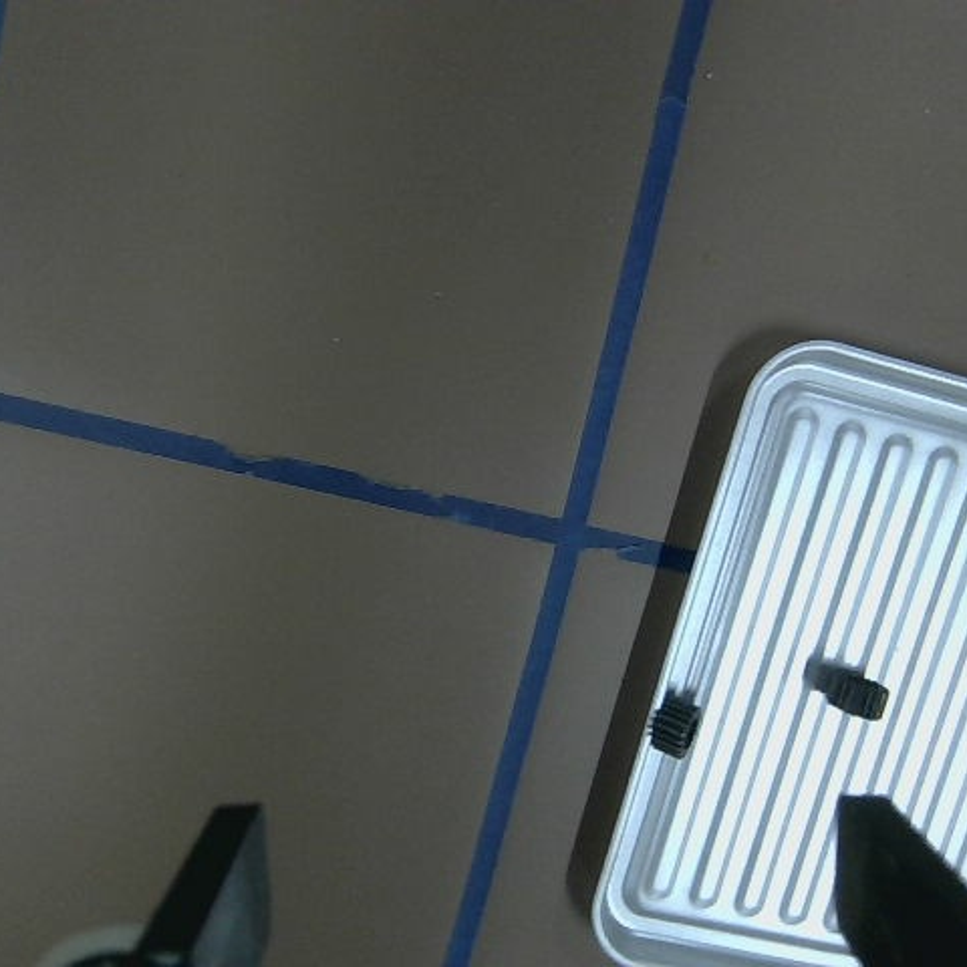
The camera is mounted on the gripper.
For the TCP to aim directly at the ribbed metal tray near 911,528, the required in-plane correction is 6.2 inches right and 0.7 inches up.
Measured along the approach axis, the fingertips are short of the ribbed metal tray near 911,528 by 8.3 inches.
